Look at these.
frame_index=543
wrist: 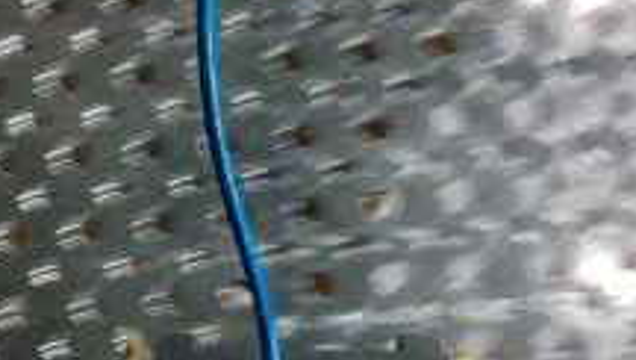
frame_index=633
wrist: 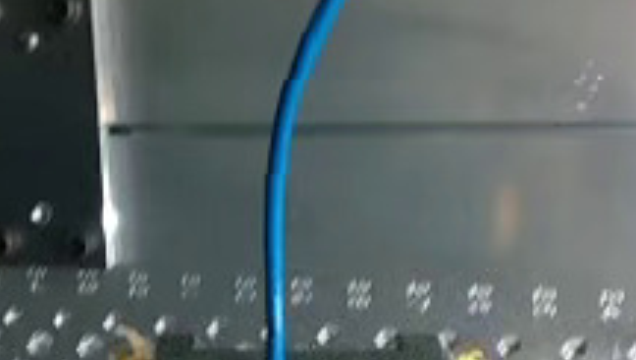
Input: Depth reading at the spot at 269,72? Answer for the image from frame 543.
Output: 23.3 centimeters
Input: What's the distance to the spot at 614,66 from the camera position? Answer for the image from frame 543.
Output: 23.5 centimeters
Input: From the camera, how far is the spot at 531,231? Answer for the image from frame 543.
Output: 23.2 centimeters
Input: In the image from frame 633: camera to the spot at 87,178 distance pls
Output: 30.7 centimeters
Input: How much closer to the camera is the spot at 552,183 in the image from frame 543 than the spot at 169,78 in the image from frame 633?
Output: 6.9 centimeters
